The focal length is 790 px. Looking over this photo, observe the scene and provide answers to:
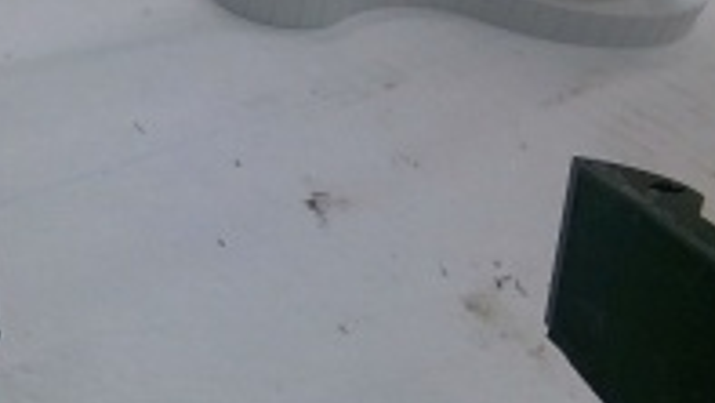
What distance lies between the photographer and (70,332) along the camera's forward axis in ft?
0.56

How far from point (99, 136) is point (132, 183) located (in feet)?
0.07

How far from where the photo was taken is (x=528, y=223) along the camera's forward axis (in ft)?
0.81

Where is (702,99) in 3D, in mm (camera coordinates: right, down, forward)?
(130, -39, 335)

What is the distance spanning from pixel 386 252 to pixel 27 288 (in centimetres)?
9.6

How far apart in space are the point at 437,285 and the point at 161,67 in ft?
0.39

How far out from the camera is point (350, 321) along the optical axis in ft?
0.65

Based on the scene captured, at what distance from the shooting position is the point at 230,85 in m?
0.26

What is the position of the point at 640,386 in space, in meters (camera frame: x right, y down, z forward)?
(0.031, 0.021, 0.097)

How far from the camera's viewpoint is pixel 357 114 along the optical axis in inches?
10.50

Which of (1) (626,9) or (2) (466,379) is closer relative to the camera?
(2) (466,379)

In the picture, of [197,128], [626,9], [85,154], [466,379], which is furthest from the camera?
[626,9]

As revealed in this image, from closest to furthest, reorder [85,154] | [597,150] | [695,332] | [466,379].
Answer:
[695,332], [466,379], [85,154], [597,150]

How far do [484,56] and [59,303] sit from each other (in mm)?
202

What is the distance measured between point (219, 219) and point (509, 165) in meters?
0.10

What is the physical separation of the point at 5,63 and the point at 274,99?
0.09 m

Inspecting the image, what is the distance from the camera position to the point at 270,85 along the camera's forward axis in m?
0.27

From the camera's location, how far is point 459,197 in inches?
9.68

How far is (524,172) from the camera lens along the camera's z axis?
26.6 centimetres

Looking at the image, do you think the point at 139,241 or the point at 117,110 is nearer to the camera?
the point at 139,241

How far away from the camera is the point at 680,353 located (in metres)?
0.09

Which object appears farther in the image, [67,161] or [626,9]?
[626,9]

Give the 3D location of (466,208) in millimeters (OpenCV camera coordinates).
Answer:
(30, 2, 243)
